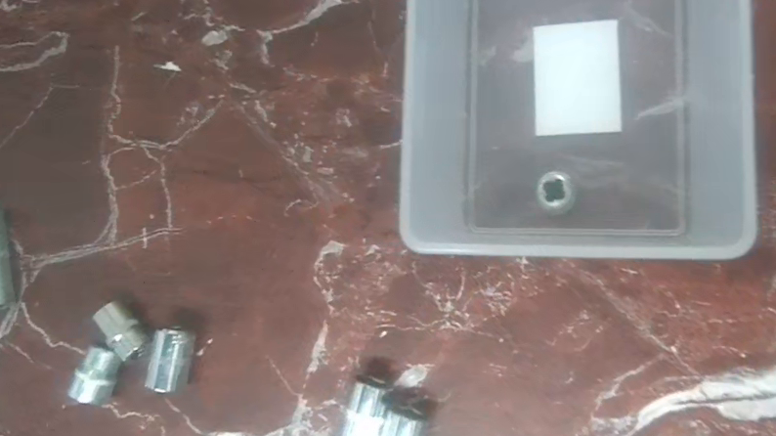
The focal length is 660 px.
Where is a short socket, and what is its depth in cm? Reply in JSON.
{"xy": [115, 321], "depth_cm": 30.4}
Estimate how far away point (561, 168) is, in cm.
28.0
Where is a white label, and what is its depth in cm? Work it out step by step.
Position in the image: (578, 48)
Endpoints: (575, 22), (578, 133)
Size in pixels = sqrt((578 - 575)**2 + (133 - 22)**2) = 111 px
True size ~ 4.5 cm
Depth = focal length * true size / size in pixels = 660 * 4.5 / 111 = 26.8 cm
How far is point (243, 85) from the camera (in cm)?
31.8
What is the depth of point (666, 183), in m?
0.270
